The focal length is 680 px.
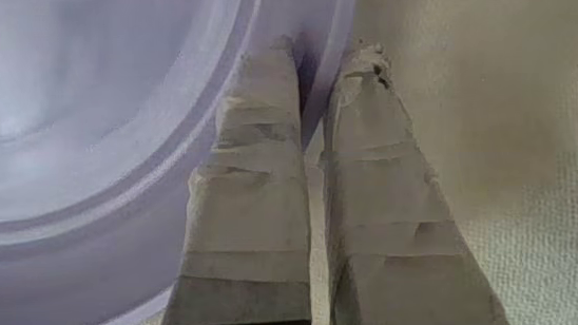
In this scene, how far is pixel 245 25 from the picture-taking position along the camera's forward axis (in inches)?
5.91

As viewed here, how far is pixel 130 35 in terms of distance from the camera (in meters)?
0.17

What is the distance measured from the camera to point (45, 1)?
171 millimetres

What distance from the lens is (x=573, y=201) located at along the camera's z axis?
4.32 inches

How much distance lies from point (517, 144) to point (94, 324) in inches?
4.12

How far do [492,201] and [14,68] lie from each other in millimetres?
127

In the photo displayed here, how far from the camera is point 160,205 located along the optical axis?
165 mm

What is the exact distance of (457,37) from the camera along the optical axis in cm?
11.4

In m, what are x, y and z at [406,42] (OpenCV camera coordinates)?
(0.021, -0.021, 0.121)

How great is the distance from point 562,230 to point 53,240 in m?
0.12

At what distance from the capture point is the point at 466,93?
114 mm

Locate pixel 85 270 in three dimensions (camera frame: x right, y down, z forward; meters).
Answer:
(-0.050, 0.027, 0.170)

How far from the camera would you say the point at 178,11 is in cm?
16.0

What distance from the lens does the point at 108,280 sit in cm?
16.5

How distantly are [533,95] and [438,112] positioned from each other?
1.5 centimetres

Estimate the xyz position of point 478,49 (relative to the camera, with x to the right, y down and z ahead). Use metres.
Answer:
(0.031, -0.019, 0.113)
